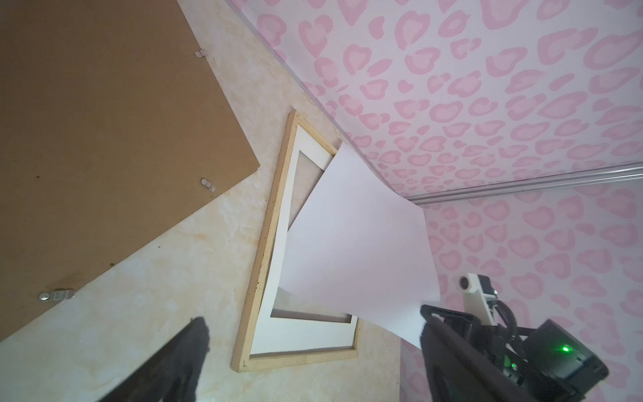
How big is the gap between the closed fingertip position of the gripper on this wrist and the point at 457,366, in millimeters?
52

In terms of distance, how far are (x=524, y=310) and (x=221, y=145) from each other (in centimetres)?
90.4

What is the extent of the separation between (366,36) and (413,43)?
0.303 feet

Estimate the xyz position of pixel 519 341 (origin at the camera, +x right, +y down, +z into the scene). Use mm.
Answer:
(322, 206, 350)

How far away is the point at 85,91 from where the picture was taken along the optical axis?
0.237 metres

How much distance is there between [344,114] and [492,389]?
62.5 cm

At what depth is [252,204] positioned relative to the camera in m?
0.383

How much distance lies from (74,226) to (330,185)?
0.426 metres

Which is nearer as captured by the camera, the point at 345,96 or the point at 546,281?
the point at 345,96

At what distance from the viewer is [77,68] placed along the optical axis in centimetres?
23.5

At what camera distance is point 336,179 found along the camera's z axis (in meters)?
0.559

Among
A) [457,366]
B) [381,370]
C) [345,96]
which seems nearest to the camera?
[457,366]

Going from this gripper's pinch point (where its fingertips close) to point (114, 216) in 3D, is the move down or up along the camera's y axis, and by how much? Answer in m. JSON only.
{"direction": "up", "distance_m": 0.035}

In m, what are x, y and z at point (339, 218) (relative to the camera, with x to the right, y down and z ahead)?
(0.061, 0.040, 0.521)

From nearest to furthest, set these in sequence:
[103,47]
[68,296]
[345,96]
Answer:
[68,296], [103,47], [345,96]

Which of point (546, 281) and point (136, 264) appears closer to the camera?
point (136, 264)

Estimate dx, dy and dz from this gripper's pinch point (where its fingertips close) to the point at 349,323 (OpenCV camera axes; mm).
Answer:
(89, 230, 455)

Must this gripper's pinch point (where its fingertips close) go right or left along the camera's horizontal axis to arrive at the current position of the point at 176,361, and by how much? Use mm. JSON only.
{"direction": "left", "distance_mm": 44}

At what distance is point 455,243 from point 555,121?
436mm

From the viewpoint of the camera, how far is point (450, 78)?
0.492 m

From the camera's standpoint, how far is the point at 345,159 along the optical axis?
597 millimetres

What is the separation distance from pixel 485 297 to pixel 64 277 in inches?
22.00

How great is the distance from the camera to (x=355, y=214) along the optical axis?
0.545 m

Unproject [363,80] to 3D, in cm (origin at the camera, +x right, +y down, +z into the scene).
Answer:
(11.8, -26.3, 52.6)

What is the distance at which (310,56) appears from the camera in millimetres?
495

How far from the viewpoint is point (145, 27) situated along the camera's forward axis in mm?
288
